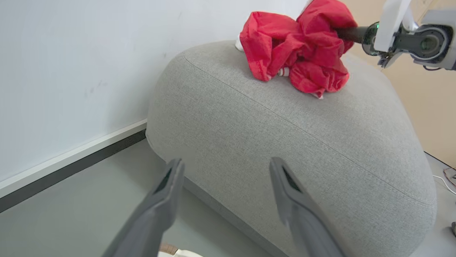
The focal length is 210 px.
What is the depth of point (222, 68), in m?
0.389
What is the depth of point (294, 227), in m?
0.075
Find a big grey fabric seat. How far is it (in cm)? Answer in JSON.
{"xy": [290, 155], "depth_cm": 33.6}
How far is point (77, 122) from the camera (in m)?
0.444
